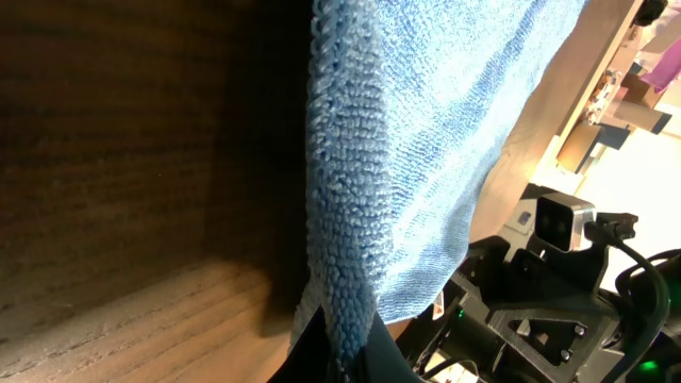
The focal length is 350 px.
Q1. How far back from the lens is point 60,345 in centimetres? Return JSON.
A1. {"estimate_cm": 6.5}

Q2. For my depth test, please say which of point 329,37 and point 418,287 is the farther object. Return JSON.
A2. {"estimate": "point 418,287"}

Q3. i need the depth for point 435,161
Report lengths in centimetres. Return JSON.
A3. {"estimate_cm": 15.9}

Q4. Is the gap between the camera and point 350,137 smaller than 16 cm? Return JSON.
A4. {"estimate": true}

Q5. If I drew a straight line from point 575,337 to point 60,345, how long would it be in centimetres? Return JSON.
A5. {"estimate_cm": 29.8}

Q6. How far apart, point to point, are point 418,287 and point 329,37 in centimetres? Return JSON.
A6. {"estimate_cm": 17.2}

Q7. Estimate the distance between the camera and point 538,273. Report lengths in centimetres. Return JSON.
A7. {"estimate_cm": 30.2}

Q8. how far away is point 575,337 from the camera in this shot
Report lengths in centimetres. Return JSON.
A8. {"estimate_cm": 24.8}

